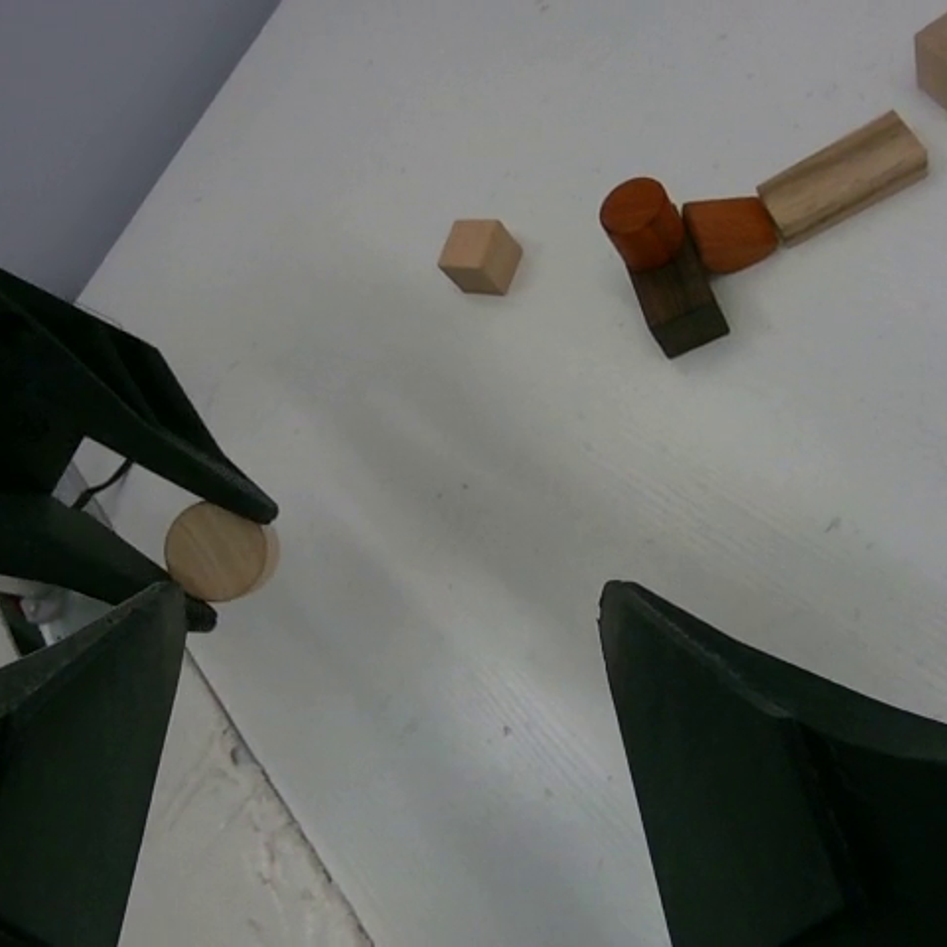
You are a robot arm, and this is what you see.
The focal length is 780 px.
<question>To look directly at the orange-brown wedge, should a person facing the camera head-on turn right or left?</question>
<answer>left</answer>
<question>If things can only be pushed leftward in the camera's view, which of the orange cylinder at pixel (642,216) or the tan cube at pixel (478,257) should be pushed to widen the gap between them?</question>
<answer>the tan cube</answer>
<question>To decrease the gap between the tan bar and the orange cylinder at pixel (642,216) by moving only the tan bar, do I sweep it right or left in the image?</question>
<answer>left</answer>
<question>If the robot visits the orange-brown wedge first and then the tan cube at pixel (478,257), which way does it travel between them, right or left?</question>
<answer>left</answer>
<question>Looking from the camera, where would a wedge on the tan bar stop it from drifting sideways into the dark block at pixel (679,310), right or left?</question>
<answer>left</answer>
